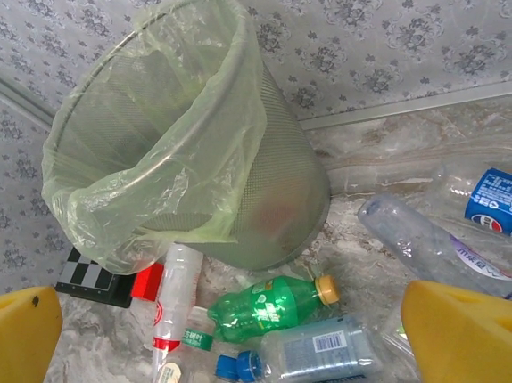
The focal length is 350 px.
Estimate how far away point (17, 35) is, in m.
0.589
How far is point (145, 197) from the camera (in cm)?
26.9
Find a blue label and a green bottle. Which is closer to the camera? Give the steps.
Blue label: pixel (489, 208), depth ≈ 33.2 cm
Green bottle: pixel (278, 303), depth ≈ 39.2 cm
Compare the depths: 33.2 < 39.2
Closer to the camera: blue label
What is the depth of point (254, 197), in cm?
34.8
